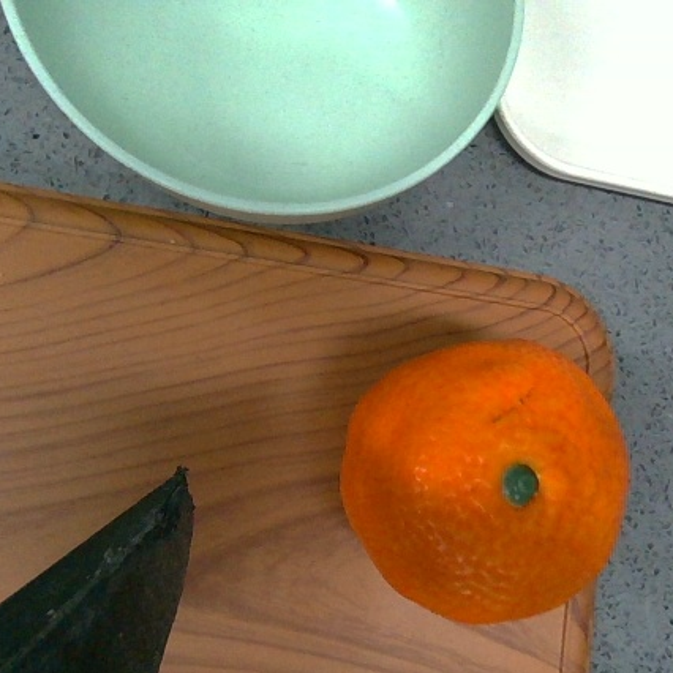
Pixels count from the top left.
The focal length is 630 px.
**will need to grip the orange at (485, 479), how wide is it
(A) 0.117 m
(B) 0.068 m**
(B) 0.068 m

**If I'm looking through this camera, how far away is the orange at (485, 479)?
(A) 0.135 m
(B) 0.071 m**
(A) 0.135 m

